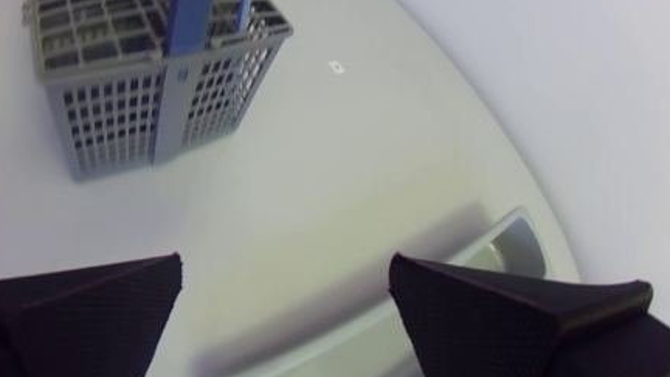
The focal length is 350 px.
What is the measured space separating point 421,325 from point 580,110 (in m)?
0.532

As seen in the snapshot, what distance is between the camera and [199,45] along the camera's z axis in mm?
154

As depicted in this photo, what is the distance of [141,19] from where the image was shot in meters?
0.146

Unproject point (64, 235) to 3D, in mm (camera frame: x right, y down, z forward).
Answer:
(-179, 34, 184)

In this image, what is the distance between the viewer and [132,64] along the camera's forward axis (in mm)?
135

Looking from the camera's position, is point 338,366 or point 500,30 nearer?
point 338,366

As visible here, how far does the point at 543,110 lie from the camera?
491mm

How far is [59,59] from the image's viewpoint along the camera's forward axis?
11.9cm

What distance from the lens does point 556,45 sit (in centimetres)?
43.2

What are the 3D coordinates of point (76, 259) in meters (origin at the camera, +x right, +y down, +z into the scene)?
(-0.166, 0.050, 0.182)

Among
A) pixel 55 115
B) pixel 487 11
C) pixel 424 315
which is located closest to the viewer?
pixel 424 315

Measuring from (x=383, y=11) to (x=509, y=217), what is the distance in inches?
14.90

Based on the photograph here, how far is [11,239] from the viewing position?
6.30 inches

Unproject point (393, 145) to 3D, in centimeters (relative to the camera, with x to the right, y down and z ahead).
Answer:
(6.3, -4.6, 37.7)

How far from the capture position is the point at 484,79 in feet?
1.776

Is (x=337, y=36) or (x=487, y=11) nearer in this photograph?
(x=337, y=36)

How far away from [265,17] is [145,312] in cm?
18.0

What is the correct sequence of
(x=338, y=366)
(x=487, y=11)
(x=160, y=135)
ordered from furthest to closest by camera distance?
(x=487, y=11) → (x=338, y=366) → (x=160, y=135)

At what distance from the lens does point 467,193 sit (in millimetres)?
408

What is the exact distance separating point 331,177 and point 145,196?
160 millimetres

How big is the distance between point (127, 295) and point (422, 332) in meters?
0.073

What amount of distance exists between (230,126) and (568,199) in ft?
1.801

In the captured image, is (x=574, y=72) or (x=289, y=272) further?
(x=574, y=72)
